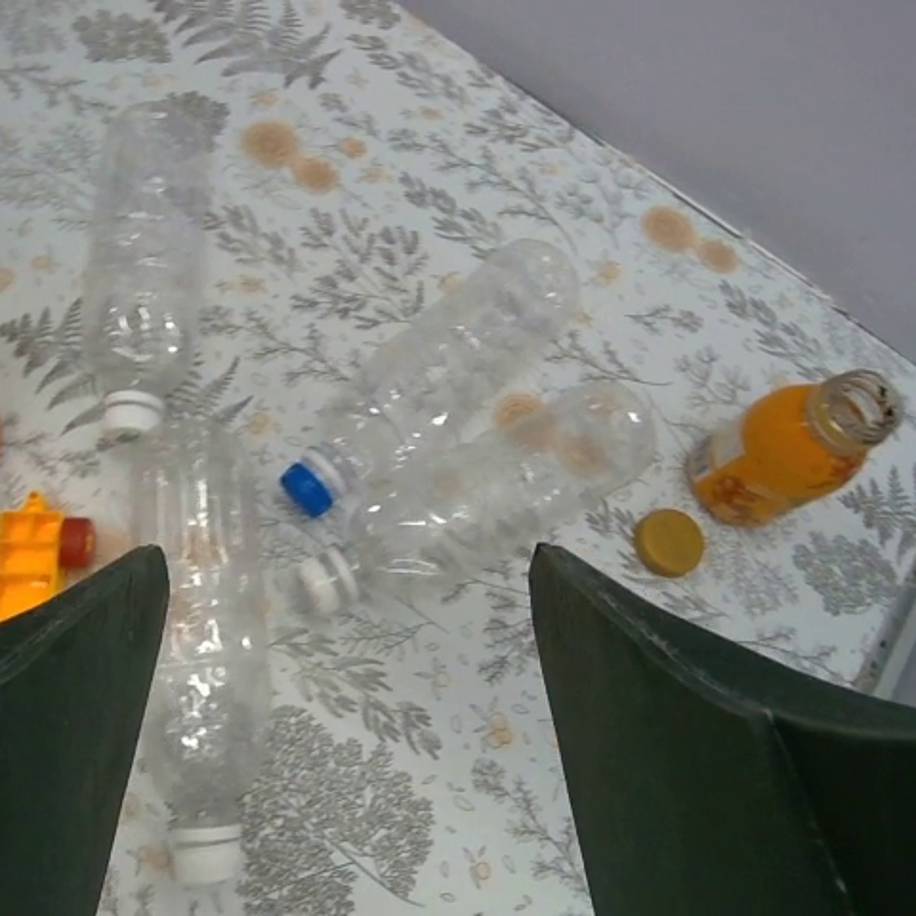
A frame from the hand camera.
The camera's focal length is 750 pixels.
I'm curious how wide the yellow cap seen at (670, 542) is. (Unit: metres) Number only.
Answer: 0.041
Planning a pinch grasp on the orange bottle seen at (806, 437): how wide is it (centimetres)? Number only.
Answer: 6.1
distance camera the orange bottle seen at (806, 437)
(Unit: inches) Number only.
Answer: 15.1
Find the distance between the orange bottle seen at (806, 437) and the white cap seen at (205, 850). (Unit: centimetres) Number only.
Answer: 35.3
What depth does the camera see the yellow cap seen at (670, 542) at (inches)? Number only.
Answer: 17.3
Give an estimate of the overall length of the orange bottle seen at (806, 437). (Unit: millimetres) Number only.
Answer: 118
